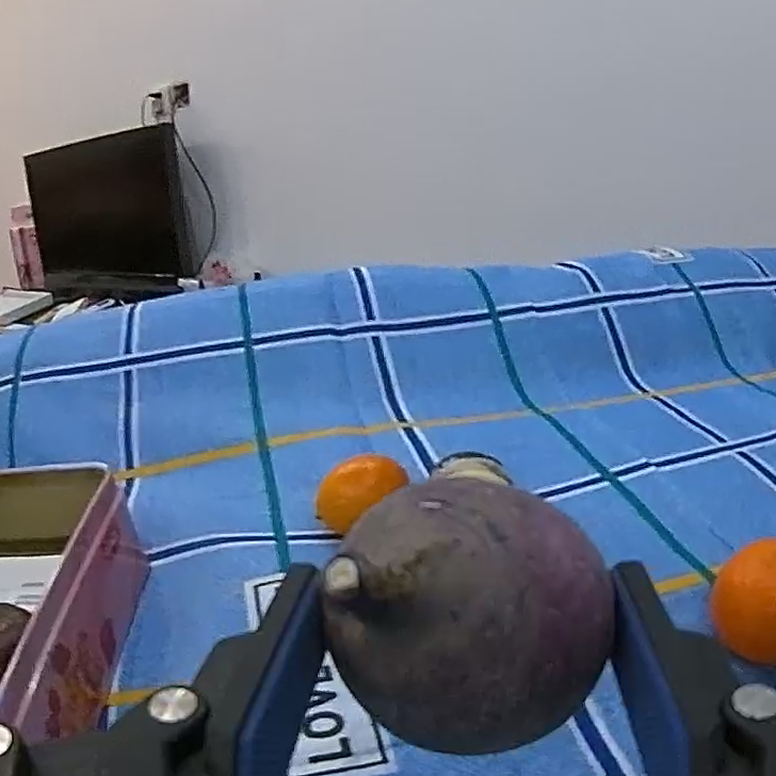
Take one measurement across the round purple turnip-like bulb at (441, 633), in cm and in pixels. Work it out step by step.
Actual size ≈ 4.6 cm
Endpoints: (355, 696), (583, 531)
Size in the image = √((583 - 355)² + (696 - 531)²) = 281 px
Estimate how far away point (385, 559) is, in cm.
9.7
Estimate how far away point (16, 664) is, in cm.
14.0
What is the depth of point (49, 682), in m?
0.15
